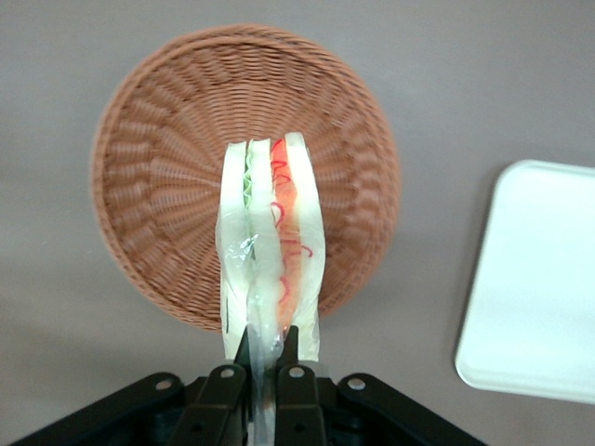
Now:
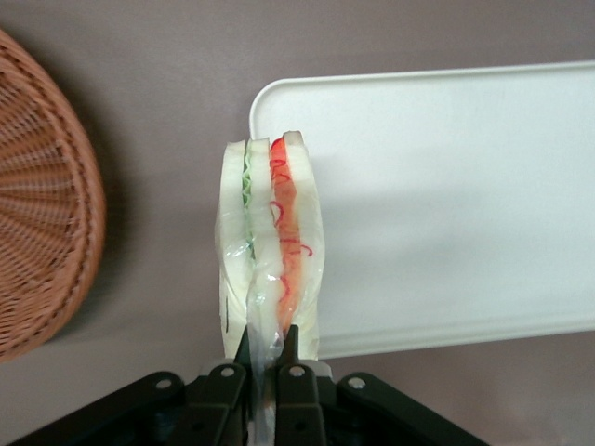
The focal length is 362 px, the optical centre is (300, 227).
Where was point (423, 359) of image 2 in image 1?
[575, 413]
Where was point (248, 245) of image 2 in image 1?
moved
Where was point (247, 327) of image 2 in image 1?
moved
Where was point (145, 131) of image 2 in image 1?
[410, 176]
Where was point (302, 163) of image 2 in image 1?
moved
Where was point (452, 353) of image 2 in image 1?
out of view
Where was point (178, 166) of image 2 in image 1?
[426, 208]
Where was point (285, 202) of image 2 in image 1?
moved
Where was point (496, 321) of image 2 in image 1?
out of view
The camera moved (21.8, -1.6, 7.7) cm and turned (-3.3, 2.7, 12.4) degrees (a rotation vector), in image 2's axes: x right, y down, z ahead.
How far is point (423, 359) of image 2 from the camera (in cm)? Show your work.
Match in image 1: (575, 413)
Lens distortion: small
With the camera's turn undone = (575, 413) rotated by (3.3, -2.7, -12.4) degrees = (572, 324)
Parallax in x = 572 - 423 = 149 px
Pixels from centre = 572 - 300 = 272 px
Depth = (focal length × move right - pixels from centre × move ahead) / parallax = (362 × 21.8 - 272 × 7.7) / 149 = (7891.6 - 2094.4) / 149 = 5797.2 / 149 = 38.9 cm
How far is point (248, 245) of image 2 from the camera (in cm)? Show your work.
Match in image 1: it moved, so can't triangulate
Depth ≈ 16.6 cm
